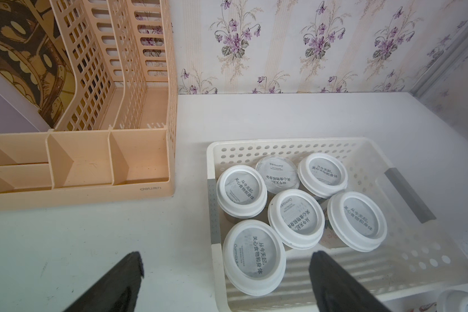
Is the yogurt cup at pixel <253, 251> leftwards compared to the claw?
a) No
b) Yes
-> a
gripper-frame offset to the basket at pixel <417, 262>?
a) right: 26.3 cm; down: 15.5 cm; forward: 10.5 cm
b) left: 26.3 cm; up: 15.5 cm; forward: 10.5 cm
c) right: 26.3 cm; up: 15.5 cm; forward: 10.5 cm
d) left: 26.3 cm; down: 15.5 cm; forward: 10.5 cm
-> a
The gripper tips — how far from the grey strip at pixel <402, 187>?
a) 21.7 cm
b) 31.8 cm
c) 14.8 cm
-> b
How far in the gripper's pointing direction does the yogurt cup at pixel <253, 251> lie beyond the fingertips?
a) 36.1 cm
b) 75.1 cm
c) 8.3 cm
d) 17.3 cm
-> c
